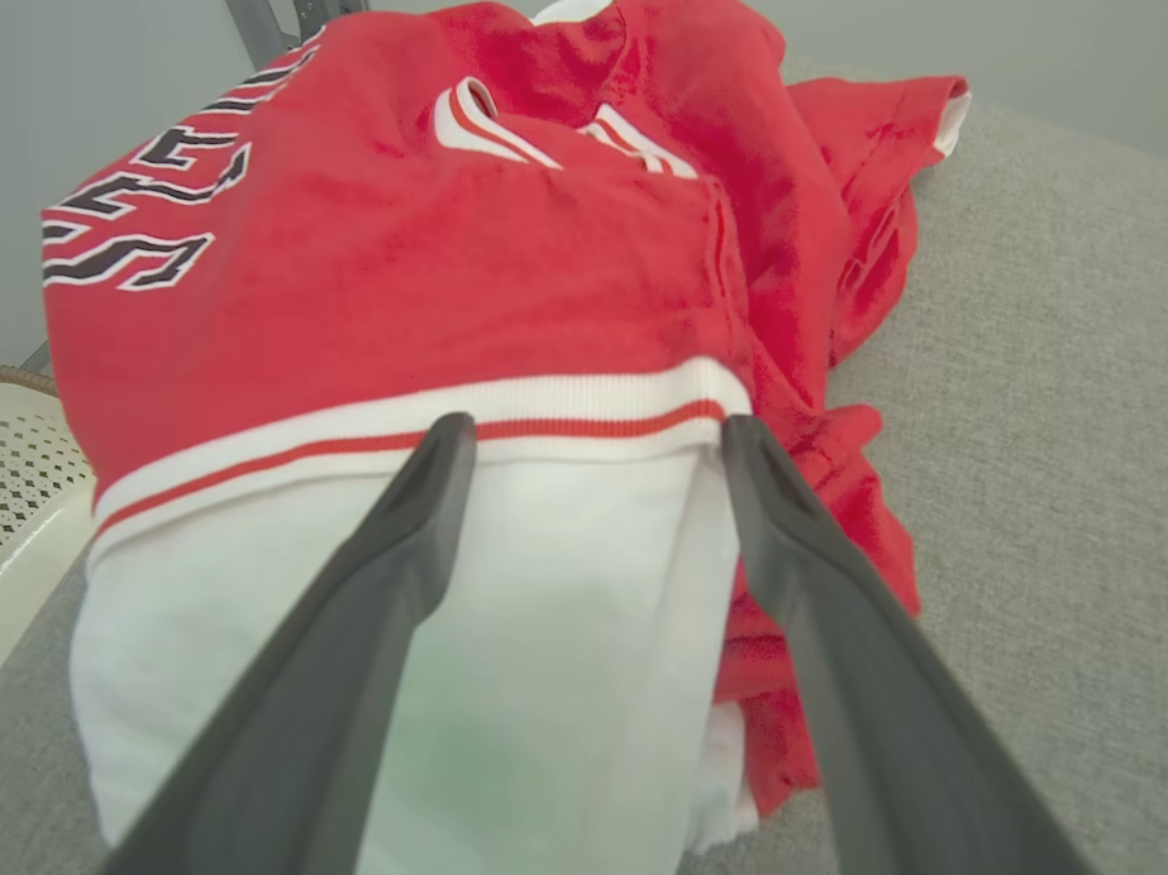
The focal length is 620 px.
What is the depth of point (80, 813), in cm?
13.7
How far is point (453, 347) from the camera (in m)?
0.12
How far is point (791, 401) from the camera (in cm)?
11.2
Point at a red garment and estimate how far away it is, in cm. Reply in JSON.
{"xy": [476, 171], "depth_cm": 14.3}
